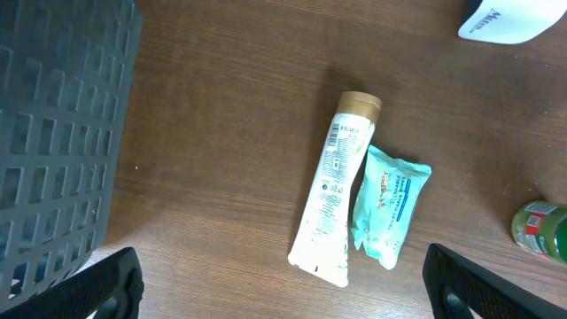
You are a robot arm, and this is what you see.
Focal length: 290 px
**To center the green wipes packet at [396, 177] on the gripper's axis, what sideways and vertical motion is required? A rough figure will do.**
right by 0.13 m, then down by 0.09 m

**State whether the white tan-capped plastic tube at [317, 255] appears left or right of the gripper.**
right

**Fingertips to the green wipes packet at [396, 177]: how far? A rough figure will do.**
~0.26 m

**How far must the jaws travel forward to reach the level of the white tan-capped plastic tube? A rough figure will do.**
~0.17 m

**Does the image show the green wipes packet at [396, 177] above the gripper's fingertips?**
yes

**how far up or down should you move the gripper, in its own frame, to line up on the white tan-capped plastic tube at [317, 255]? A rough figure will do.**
down by 0.17 m

